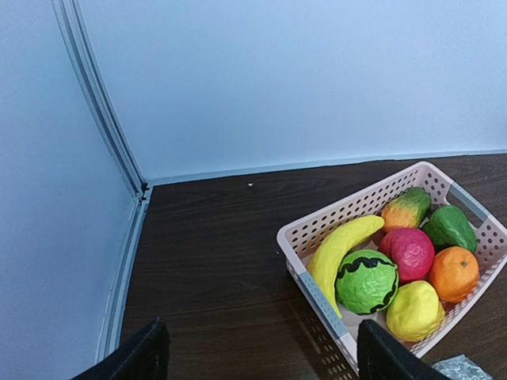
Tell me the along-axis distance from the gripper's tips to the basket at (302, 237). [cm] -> roughly 22.7 cm
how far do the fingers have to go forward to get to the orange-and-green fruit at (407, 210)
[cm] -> roughly 25.4 cm
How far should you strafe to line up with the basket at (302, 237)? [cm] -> 5.1 cm right
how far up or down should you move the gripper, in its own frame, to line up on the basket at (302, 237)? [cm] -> 9.9 cm down
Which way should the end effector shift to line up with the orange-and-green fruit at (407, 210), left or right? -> right
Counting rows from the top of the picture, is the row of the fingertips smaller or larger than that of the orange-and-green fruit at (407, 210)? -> larger
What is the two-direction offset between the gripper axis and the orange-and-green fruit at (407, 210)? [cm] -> 21.4 cm right, 7.5 cm down
